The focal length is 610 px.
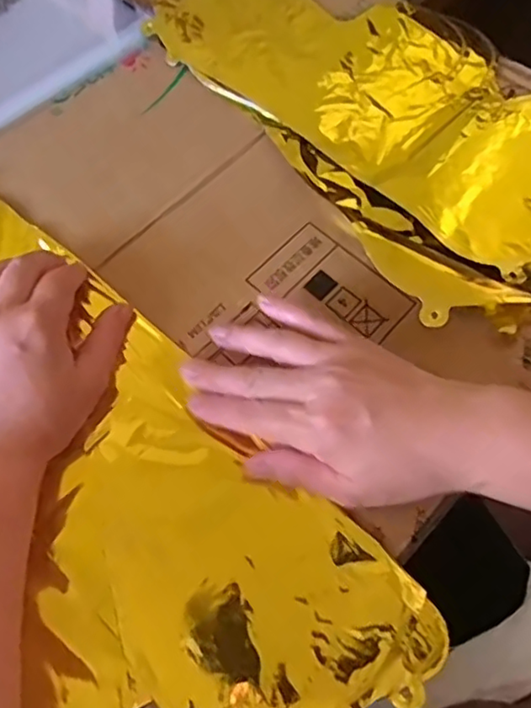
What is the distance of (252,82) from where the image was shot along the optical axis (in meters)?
0.454

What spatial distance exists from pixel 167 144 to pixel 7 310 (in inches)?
7.69

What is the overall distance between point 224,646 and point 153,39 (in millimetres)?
438

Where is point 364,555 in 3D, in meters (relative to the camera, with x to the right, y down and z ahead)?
(0.050, 0.101, 0.328)

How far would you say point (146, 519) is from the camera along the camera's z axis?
332mm

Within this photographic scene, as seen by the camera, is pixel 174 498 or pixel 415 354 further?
pixel 415 354

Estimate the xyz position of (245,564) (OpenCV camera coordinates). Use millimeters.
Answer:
(-11, 107, 330)

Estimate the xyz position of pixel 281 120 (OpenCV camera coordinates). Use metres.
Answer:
(0.012, -0.176, 0.443)

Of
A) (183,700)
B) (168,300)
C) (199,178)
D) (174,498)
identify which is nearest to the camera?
(183,700)

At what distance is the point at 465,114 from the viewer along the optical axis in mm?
453

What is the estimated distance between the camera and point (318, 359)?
1.092 ft

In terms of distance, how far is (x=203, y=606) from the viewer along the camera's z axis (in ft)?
1.056

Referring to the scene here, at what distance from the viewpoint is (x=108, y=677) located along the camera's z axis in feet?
1.002

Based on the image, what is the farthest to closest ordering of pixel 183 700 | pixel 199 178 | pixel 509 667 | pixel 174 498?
pixel 509 667 > pixel 199 178 > pixel 174 498 > pixel 183 700

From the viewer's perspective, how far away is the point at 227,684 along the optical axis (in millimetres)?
310

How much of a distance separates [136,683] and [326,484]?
130mm

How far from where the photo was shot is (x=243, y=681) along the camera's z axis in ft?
1.022

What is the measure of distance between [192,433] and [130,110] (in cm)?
25.9

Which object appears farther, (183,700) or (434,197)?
(434,197)

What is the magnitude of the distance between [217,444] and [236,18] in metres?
0.357

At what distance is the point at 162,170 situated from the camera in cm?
42.8

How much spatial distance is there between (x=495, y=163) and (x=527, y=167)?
0.91 inches
